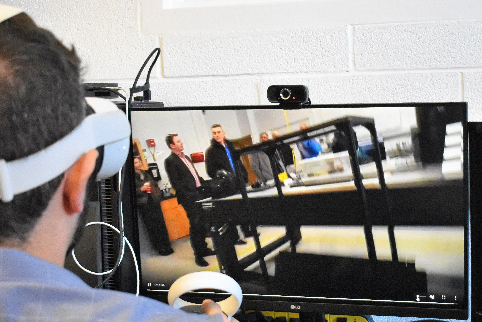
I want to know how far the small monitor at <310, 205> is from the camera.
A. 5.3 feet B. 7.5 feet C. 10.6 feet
A
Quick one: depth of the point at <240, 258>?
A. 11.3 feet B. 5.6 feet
B
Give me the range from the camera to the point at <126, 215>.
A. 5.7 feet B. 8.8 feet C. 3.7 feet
A
